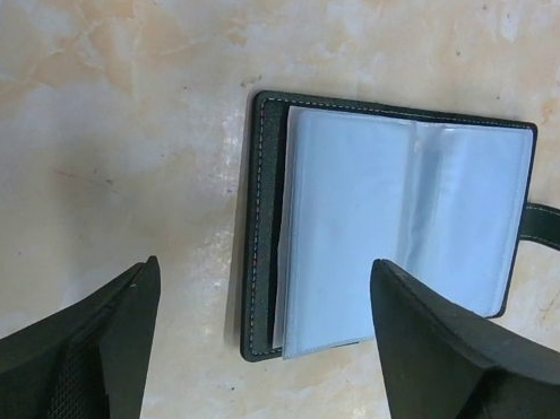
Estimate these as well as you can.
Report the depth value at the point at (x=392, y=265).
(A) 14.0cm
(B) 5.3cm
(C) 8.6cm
A

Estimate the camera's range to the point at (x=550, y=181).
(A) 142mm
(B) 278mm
B

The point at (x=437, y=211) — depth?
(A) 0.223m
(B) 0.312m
A

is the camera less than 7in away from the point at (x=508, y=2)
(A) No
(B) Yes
A

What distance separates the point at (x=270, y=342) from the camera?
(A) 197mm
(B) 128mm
A

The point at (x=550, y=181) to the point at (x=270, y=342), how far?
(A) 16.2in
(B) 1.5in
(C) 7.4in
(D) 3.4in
C

